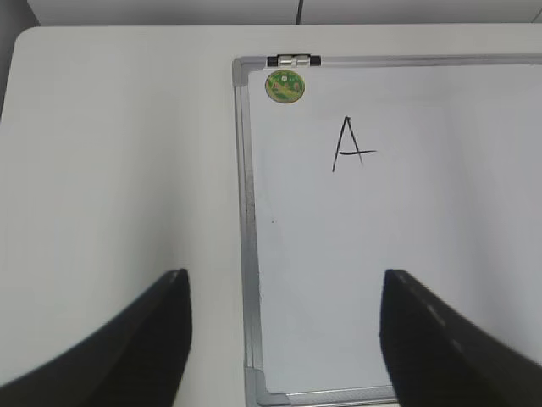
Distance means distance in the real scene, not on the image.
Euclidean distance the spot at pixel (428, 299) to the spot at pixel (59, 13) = 68.4 cm
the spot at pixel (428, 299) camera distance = 9.7 cm
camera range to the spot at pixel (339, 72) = 58.9 cm
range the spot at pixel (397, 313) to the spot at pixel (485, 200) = 49.2 cm
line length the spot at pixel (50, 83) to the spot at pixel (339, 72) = 39.0 cm
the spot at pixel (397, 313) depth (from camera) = 10.4 cm
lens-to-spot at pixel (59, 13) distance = 61.5 cm
